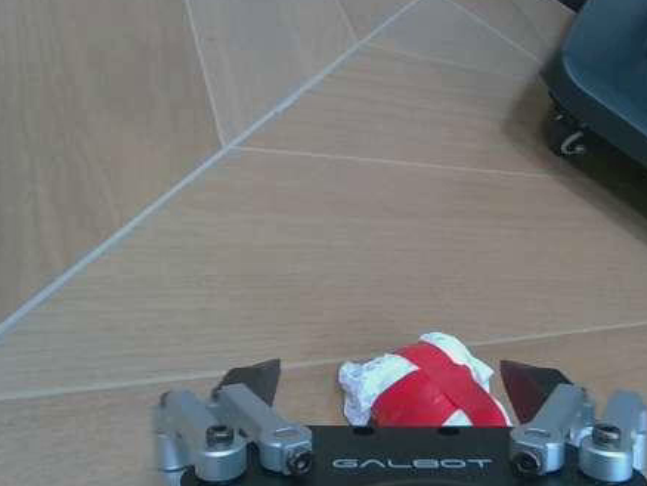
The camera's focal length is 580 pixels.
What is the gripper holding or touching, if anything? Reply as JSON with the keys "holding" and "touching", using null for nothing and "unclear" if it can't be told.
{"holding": null, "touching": "unclear"}

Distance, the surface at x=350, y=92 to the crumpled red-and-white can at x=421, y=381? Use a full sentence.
Measured in 3D, the distance from the surface at x=350, y=92 to the crumpled red-and-white can at x=421, y=381 is 250 mm.

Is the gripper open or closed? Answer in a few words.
It is open.

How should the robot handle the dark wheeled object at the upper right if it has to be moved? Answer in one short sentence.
Push it slowly and steadily so that it rolls on its wheels without tipping.

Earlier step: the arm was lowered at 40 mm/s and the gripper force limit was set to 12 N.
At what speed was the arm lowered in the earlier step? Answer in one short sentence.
The arm was lowered at 40 mm/s.

